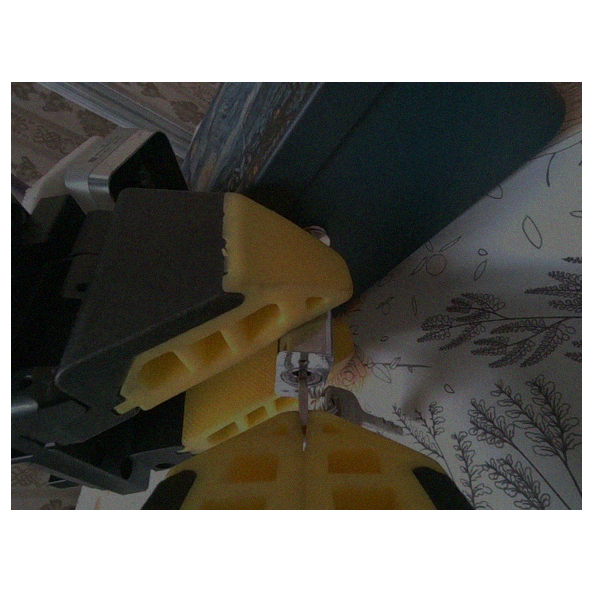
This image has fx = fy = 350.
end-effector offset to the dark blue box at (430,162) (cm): right 4.1 / up 6.4 / forward 4.6
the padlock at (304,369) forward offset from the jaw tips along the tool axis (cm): 1.2
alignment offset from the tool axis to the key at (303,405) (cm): left 0.0 / up 0.7
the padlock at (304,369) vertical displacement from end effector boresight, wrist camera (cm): up 1.1
